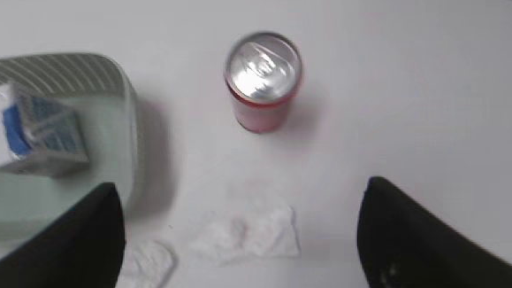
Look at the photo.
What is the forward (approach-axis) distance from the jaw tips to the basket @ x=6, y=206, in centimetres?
Close to 26.6 centimetres.
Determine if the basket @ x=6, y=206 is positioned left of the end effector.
yes
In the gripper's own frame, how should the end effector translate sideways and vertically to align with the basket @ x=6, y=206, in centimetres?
It's 22.8 centimetres left and 18.0 centimetres down in the gripper's frame.
